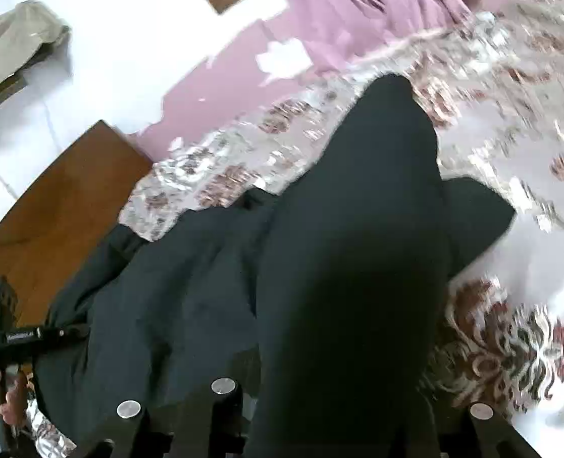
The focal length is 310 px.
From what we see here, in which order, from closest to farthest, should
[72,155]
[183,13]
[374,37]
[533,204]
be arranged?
[533,204] → [374,37] → [183,13] → [72,155]

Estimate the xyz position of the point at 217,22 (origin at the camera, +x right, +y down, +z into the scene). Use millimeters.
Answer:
(-276, -850, 1055)

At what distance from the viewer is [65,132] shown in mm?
1262

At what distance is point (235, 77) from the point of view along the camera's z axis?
122.8cm

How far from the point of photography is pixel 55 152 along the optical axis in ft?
3.93

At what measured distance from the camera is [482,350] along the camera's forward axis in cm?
17.0

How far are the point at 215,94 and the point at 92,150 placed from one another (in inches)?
27.09

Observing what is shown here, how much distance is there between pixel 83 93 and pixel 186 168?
93.2cm

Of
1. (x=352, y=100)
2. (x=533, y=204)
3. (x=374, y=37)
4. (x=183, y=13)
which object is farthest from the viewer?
(x=183, y=13)

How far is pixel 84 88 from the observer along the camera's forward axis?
1364 mm

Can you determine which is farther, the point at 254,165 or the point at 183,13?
the point at 183,13

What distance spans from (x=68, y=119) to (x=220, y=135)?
36.84 inches

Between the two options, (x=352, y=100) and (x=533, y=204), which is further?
(x=352, y=100)

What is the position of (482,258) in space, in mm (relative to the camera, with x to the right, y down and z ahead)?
(163, 22, 215)

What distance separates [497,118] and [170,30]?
1.32 meters

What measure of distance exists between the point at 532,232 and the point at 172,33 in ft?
4.72

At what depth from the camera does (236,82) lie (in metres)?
1.25

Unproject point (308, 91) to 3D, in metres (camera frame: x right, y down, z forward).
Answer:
(0.077, -0.434, 0.908)

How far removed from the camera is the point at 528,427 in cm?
11.4

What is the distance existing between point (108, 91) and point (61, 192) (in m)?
0.61

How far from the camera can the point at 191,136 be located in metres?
1.50

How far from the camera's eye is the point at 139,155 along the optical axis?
61.78 inches

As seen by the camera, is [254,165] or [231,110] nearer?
[254,165]
